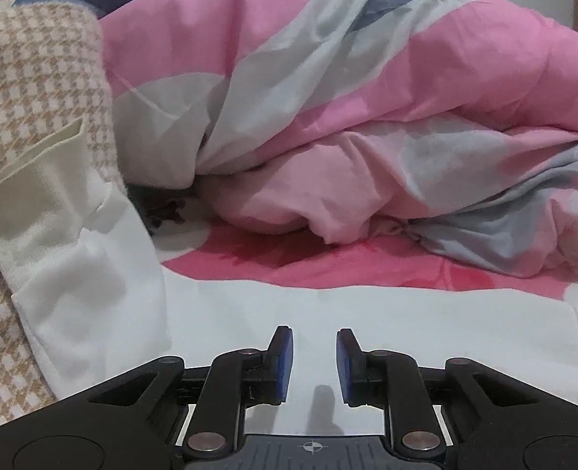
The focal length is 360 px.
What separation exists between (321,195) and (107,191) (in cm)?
15.4

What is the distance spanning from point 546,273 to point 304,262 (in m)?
0.238

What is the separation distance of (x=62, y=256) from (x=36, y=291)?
24 millimetres

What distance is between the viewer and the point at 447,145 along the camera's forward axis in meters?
0.273

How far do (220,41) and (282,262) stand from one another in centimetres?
18.0

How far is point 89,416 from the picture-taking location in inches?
2.47

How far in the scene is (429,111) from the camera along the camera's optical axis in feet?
0.886

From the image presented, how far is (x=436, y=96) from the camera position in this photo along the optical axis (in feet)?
0.859

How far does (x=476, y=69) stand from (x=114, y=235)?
0.296 m

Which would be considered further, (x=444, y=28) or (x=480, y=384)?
(x=444, y=28)

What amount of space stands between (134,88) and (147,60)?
2.4 cm

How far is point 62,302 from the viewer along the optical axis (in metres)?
0.155

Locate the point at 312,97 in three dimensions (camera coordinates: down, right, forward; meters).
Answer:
(-0.104, 0.017, 0.262)

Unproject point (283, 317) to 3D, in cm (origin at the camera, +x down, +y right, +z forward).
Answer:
(5.4, -0.4, 23.4)

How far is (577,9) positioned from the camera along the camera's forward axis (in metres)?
1.290

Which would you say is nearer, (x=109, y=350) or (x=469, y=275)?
(x=109, y=350)

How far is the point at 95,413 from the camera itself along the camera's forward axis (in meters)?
0.064

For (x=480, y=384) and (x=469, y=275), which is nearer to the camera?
(x=480, y=384)

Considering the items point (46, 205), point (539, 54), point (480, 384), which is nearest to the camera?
point (480, 384)

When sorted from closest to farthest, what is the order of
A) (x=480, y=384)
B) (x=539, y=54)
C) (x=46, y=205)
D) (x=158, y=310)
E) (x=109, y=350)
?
1. (x=480, y=384)
2. (x=46, y=205)
3. (x=109, y=350)
4. (x=158, y=310)
5. (x=539, y=54)

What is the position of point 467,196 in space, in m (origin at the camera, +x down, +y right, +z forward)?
(-0.035, 0.156, 0.291)

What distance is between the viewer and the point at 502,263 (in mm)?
288

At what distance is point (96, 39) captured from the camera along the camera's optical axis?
0.216 meters
